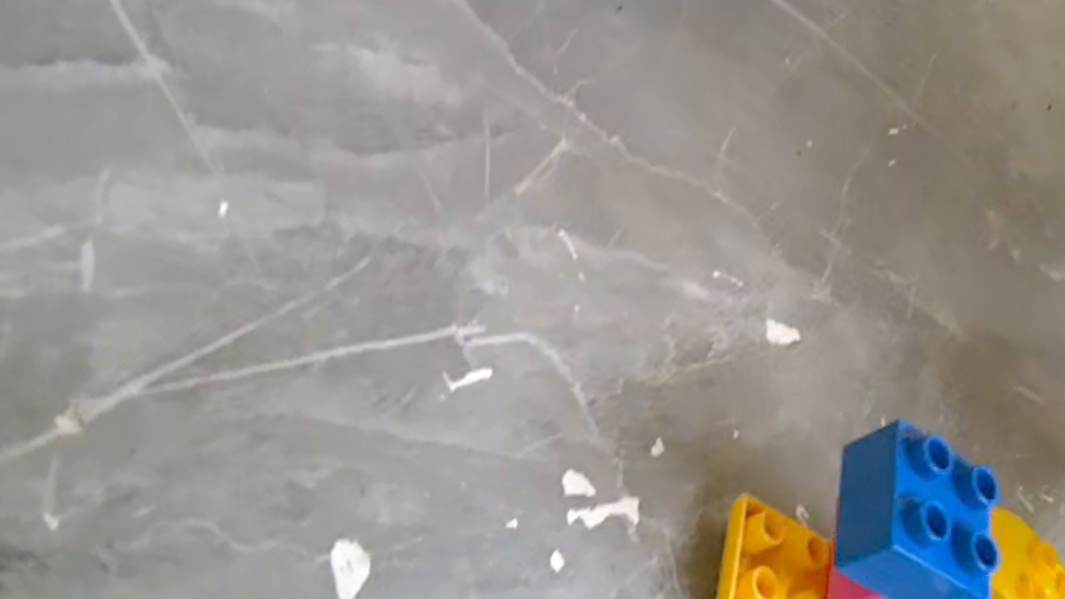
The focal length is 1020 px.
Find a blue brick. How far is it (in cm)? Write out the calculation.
Location: (919, 554)
Endpoints: (837, 514), (989, 525)
Size in the image = sqrt((989 - 837)^2 + (525 - 514)^2) = 152 px
Physical size ≈ 3.5 cm
Distance from the camera = focal length * physical size / size in the image = 1020 * 3.5 / 152 = 23.5 cm
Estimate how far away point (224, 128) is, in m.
0.246
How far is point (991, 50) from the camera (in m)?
0.501
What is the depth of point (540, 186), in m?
0.299
